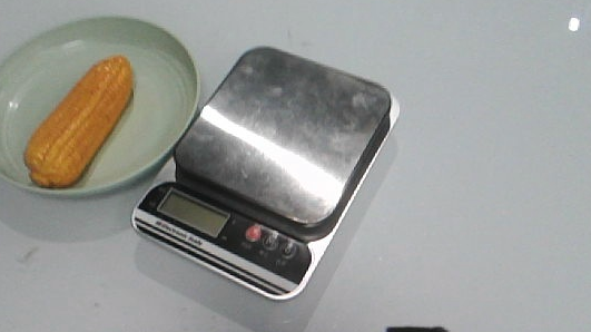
narrower than 300 mm, the scale? Reply YES or NO.
YES
